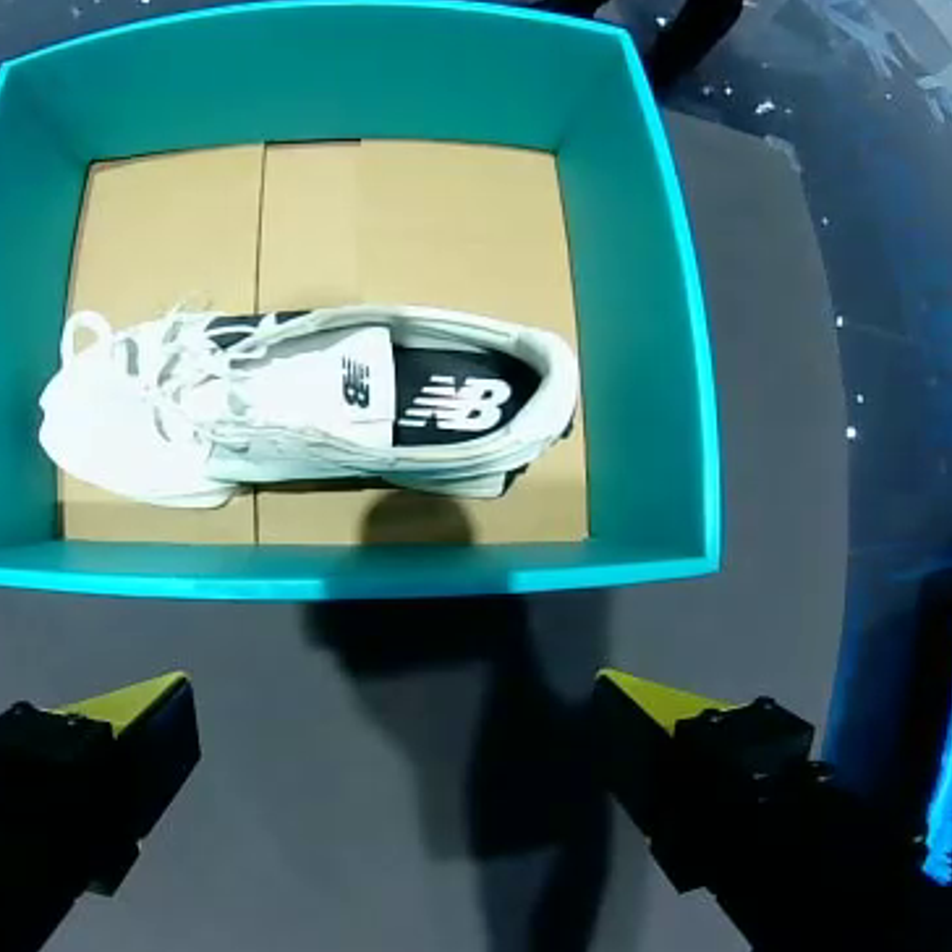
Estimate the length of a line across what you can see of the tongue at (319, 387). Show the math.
Actual size ≈ 6.5 cm
Edge pixels: (247, 387), (393, 387)
Size in pixels = 393 - 247 = 146 px
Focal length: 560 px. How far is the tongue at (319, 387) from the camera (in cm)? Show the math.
Distance = focal length × actual size / size in pixels = 560 × 6.5 / 146 = 24.9 cm
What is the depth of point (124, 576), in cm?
19.8
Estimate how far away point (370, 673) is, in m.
0.340
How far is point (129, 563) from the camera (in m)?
0.231
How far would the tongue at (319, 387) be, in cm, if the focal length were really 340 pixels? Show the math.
Distance = focal length × actual size / size in pixels = 340 × 6.5 / 146 = 15.1 cm
